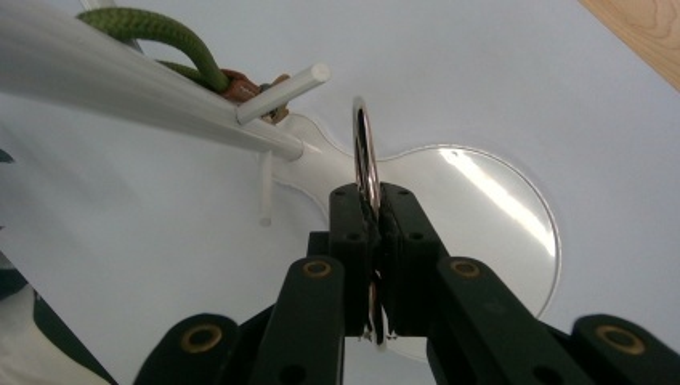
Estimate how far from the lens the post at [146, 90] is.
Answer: 3.7 inches.
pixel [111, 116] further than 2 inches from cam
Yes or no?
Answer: Yes.
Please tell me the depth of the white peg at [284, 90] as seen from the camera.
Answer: 5.1 inches.
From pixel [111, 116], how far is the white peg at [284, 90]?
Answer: 2.2 inches.
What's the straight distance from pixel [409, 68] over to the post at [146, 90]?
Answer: 8.7 inches.
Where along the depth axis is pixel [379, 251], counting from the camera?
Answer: 3.7 inches.
